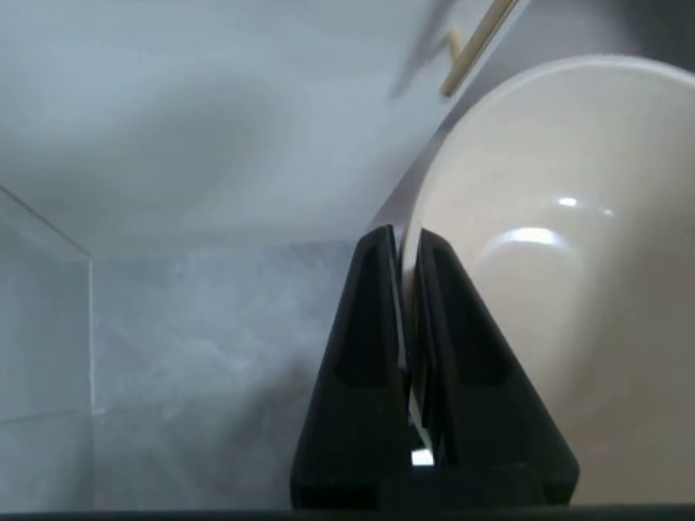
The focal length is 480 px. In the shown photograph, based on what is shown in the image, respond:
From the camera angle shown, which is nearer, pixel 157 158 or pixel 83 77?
pixel 83 77

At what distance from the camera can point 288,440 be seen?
78.3cm

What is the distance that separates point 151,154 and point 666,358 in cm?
37.8

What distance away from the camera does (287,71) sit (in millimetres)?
311

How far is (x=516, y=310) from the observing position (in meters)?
0.17

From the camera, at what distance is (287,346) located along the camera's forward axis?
0.81 m

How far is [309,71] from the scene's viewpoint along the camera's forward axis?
31.5 cm

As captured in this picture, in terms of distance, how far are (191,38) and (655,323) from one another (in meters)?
0.27

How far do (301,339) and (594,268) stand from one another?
26.92 inches

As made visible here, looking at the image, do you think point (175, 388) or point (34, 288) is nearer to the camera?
point (34, 288)

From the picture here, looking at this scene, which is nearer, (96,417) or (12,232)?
(12,232)

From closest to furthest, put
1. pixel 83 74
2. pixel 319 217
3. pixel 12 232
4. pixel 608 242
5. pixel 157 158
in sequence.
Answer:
pixel 608 242 → pixel 83 74 → pixel 157 158 → pixel 12 232 → pixel 319 217

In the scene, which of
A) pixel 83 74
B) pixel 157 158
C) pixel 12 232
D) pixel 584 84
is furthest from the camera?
pixel 12 232

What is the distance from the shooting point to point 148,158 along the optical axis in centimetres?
39.7

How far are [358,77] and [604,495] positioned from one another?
0.29m

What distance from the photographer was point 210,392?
772 mm

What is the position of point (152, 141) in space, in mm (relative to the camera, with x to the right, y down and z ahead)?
(-150, -92, 371)

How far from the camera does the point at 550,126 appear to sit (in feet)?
0.46

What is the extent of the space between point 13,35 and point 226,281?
0.59 m

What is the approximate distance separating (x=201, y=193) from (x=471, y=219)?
15.18 inches

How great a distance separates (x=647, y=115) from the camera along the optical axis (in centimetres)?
13.7

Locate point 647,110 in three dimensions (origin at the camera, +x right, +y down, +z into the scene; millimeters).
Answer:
(89, -45, 136)

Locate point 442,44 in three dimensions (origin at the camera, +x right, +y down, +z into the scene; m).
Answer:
(0.062, -0.142, 0.308)
